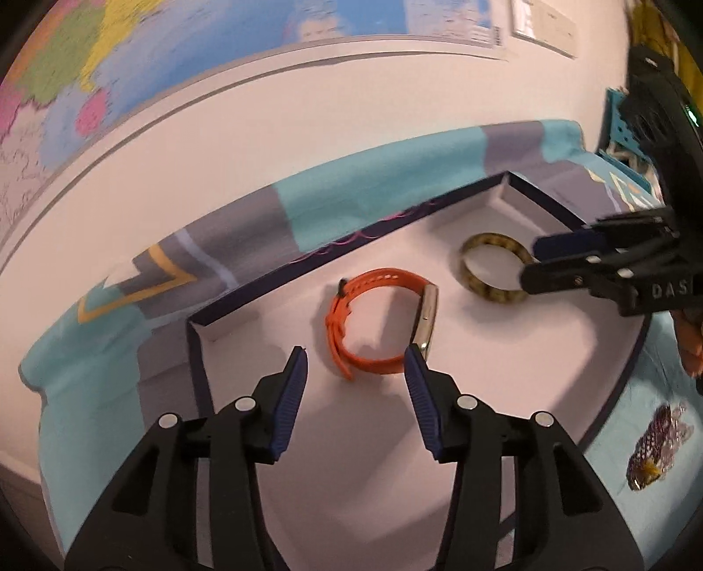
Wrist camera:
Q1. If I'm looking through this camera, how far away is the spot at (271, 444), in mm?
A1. The distance between the camera and the spot at (271, 444) comes out to 64 mm.

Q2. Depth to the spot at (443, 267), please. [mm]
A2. The depth of the spot at (443, 267) is 187 mm.

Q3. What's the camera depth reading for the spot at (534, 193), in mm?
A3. From where the picture was taken, the spot at (534, 193) is about 199 mm away.

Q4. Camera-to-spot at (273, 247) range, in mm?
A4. The z-distance from the camera to the spot at (273, 247) is 234 mm.

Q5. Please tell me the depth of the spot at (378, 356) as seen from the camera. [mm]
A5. The scene depth at the spot at (378, 356) is 151 mm.

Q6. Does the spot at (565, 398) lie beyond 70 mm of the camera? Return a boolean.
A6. True

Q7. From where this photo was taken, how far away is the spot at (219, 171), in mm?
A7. Measured from the camera, the spot at (219, 171) is 188 mm away.

